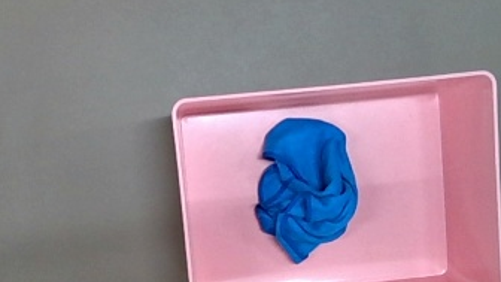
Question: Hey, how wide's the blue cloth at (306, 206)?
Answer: About 10.6 centimetres

